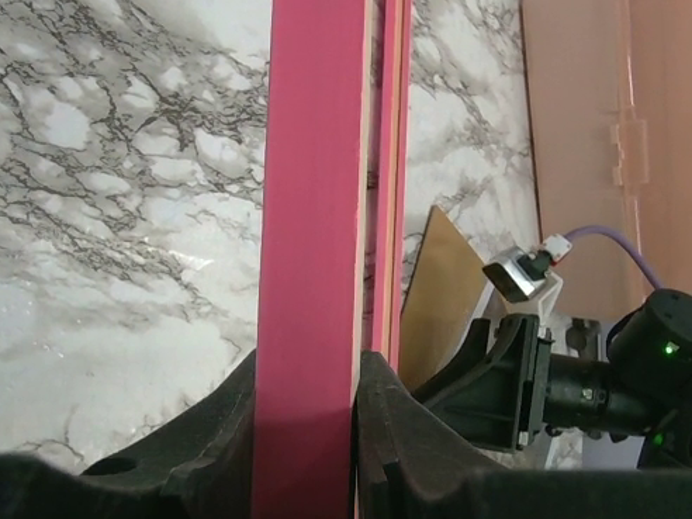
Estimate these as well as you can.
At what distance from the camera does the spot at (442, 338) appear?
20.1 in

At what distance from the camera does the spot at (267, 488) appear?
4.1 in

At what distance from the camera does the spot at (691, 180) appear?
23.2 in

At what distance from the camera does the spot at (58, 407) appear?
9.9 in

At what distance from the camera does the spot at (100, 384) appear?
10.5 in

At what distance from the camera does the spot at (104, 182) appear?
10.7 in

